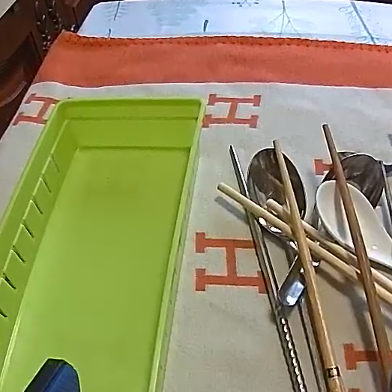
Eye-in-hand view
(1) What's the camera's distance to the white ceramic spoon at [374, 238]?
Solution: approx. 11.4 in
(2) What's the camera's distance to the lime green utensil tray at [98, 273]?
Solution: approx. 11.7 in
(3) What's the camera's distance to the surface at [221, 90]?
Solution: approx. 16.3 in
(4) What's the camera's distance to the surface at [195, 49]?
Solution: approx. 18.0 in
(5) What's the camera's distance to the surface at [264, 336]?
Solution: approx. 10.3 in
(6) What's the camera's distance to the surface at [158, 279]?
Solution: approx. 11.4 in
